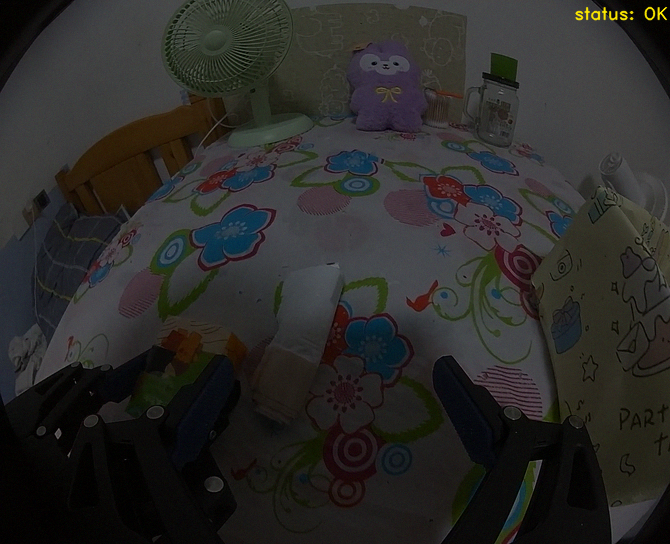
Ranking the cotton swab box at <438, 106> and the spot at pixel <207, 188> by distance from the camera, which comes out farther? the cotton swab box at <438, 106>
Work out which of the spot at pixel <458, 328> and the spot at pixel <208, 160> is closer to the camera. the spot at pixel <458, 328>
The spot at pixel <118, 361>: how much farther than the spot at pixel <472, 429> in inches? 2.9 inches
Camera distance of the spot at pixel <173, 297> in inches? 7.1 inches
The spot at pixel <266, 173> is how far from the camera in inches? 11.9 inches
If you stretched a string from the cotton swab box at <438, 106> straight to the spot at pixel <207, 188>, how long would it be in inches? 17.0 inches
